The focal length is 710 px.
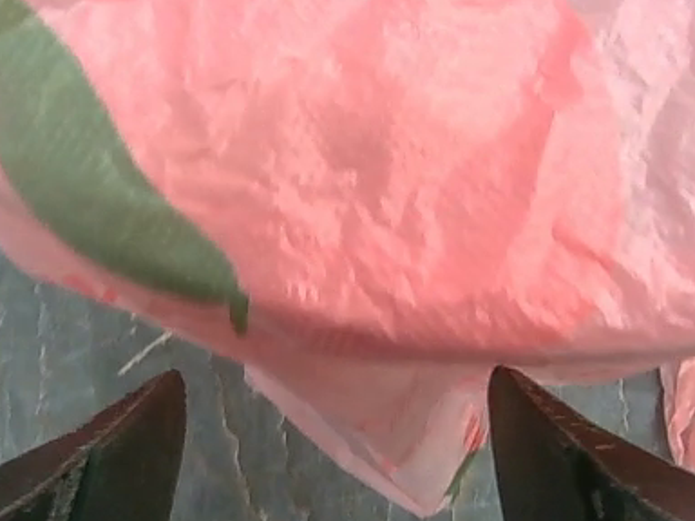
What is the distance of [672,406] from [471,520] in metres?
0.096

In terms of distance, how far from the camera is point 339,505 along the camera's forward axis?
0.284m

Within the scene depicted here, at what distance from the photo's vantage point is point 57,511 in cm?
8.2

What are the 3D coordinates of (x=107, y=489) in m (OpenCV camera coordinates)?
(-0.034, 0.032, 0.098)

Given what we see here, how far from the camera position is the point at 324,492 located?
286 millimetres

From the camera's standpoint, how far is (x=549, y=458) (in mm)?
105

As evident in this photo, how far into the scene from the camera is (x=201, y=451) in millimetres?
292

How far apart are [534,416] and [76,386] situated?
0.239m

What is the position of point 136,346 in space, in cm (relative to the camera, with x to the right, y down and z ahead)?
(-9.1, 3.7, 30.5)

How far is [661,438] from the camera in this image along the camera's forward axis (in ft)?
0.940

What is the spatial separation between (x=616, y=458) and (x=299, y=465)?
0.690 ft

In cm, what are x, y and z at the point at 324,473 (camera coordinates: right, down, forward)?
(-0.9, 8.8, 28.8)

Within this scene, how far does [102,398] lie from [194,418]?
0.041m

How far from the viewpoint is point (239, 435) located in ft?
0.963

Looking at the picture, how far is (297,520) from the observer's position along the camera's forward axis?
0.929 ft

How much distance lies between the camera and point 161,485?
0.128m
